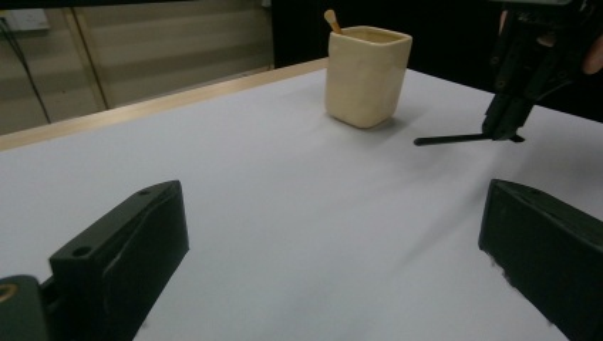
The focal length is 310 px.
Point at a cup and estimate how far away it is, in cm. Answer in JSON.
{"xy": [369, 51], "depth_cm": 34.4}
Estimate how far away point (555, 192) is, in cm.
31.4
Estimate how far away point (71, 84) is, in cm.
121.2
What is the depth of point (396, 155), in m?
0.357
